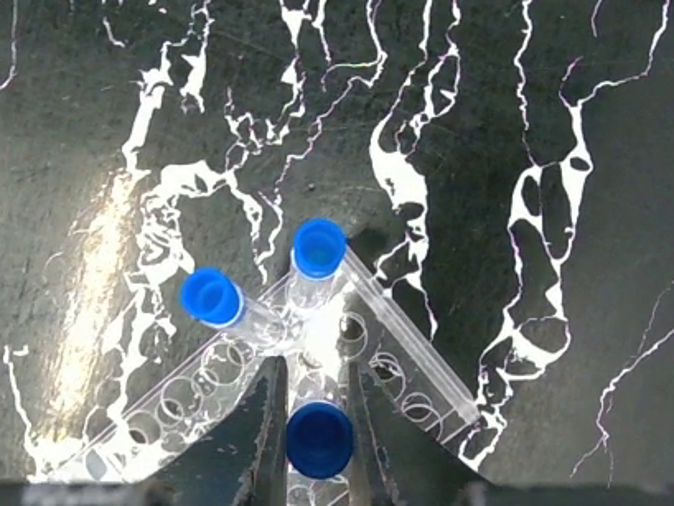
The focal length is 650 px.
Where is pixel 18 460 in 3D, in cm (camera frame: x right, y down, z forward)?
(-13.2, 8.6, 25.9)

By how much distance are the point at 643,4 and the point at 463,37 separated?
0.063 m

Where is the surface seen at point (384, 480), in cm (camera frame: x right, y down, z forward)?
(0.6, 2.8, 7.9)

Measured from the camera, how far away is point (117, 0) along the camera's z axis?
0.252 meters

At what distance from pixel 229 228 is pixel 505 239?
0.338 feet

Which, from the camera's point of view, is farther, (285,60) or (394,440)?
(285,60)

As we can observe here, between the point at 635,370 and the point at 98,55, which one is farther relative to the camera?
the point at 98,55

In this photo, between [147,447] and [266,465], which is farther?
[147,447]

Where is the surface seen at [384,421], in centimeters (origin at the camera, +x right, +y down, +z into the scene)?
(0.8, 2.7, 10.2)

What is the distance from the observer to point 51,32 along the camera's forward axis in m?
0.255

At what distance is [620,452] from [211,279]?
0.549 ft

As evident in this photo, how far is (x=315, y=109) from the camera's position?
0.801 feet

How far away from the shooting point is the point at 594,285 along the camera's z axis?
0.234m

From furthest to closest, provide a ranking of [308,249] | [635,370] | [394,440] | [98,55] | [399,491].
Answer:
[98,55] > [635,370] > [308,249] > [394,440] > [399,491]

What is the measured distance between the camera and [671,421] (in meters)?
0.231

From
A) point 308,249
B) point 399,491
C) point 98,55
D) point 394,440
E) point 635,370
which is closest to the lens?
point 399,491

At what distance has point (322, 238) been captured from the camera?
0.507ft

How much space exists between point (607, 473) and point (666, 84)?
5.56 inches

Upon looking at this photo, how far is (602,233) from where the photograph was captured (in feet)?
0.765

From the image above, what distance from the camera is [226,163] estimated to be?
0.813 ft

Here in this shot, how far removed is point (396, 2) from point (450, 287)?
10.6 centimetres

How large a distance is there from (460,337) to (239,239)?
0.091 meters

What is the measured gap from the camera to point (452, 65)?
239mm
